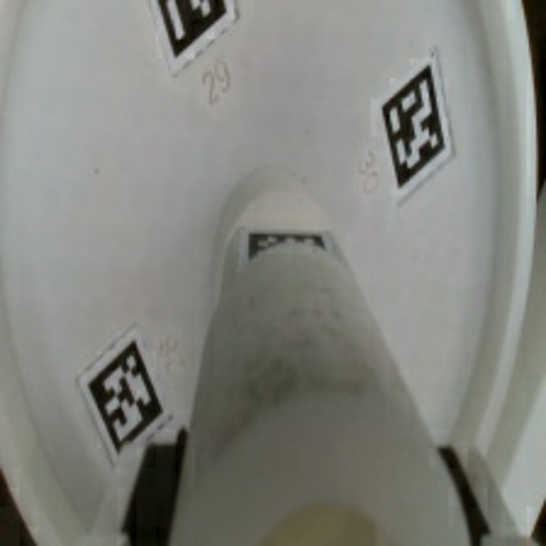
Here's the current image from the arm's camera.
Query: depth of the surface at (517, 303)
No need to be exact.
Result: About 15 centimeters.
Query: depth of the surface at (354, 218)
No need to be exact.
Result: About 15 centimeters.
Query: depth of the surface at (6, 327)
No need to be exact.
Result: About 14 centimeters.
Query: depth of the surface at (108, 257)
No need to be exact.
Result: About 14 centimeters.
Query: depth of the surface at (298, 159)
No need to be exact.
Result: About 14 centimeters.
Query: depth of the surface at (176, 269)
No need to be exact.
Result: About 14 centimeters.
